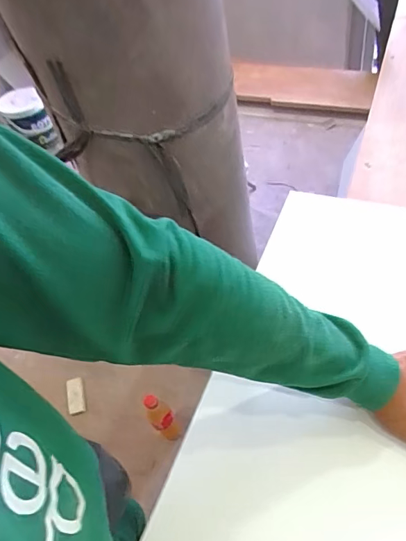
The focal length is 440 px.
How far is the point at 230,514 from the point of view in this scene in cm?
40.0

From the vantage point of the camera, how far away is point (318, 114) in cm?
180.8

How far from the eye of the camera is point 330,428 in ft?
1.43

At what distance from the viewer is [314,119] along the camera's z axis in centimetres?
181.0

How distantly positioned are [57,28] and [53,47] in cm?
3.5

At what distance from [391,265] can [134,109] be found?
47.1cm

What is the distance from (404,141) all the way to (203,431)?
2.053 feet

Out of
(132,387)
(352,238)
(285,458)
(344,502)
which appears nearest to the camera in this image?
(344,502)

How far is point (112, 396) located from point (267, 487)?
0.80 m

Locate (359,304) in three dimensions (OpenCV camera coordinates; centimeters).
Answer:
(26.1, 5.9, 69.6)

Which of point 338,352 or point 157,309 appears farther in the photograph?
point 338,352

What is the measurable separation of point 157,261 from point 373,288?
18.51 inches

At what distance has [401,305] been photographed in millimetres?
661

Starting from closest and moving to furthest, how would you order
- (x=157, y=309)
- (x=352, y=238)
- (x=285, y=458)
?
1. (x=157, y=309)
2. (x=285, y=458)
3. (x=352, y=238)

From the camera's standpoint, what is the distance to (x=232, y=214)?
1.06 meters

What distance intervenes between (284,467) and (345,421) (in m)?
0.08

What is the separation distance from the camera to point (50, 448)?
12.58 inches

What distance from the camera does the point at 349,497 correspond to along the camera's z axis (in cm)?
38.1

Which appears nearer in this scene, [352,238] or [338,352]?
[338,352]

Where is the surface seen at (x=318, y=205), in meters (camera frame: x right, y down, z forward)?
(0.183, -0.095, 0.681)

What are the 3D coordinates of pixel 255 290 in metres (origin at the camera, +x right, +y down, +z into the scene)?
(0.046, 0.019, 0.368)

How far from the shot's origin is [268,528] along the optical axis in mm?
383

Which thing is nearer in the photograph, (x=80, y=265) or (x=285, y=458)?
(x=80, y=265)
